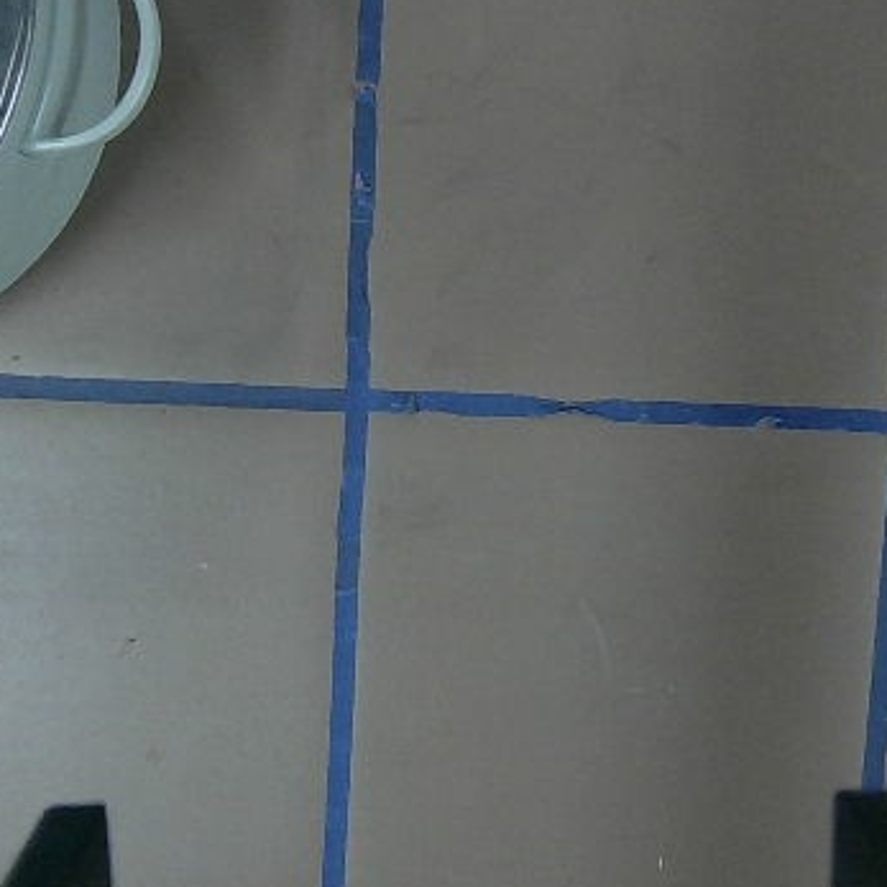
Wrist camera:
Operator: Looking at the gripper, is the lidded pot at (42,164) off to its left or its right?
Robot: Left
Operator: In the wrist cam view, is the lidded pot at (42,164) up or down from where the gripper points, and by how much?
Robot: 11.0 centimeters up
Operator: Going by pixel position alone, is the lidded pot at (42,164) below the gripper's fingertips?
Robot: No
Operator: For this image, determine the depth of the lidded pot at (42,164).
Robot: 39.5 centimeters
